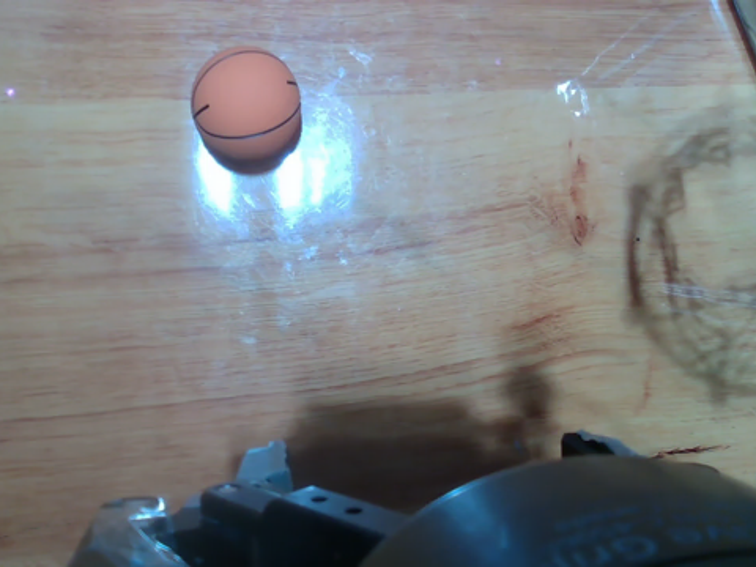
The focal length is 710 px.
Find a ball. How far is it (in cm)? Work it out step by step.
Pixel: (246, 93)
Edges: (245, 48), (245, 161)
Size in pixels = 161 - 48 = 113 px
True size ≈ 5.8 cm
Depth = focal length × true size / size in pixels = 710 × 5.8 / 113 = 36.4 cm
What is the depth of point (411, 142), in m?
0.42
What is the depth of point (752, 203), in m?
0.42
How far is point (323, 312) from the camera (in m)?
0.43
